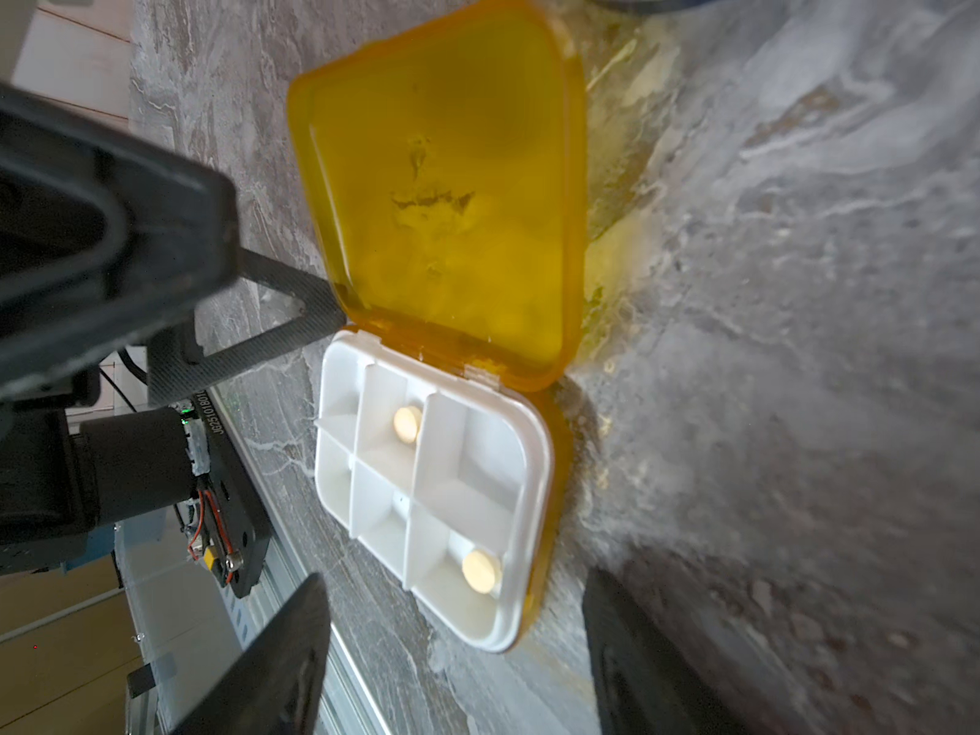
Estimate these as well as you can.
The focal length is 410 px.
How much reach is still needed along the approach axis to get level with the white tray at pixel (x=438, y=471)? Around 3 cm
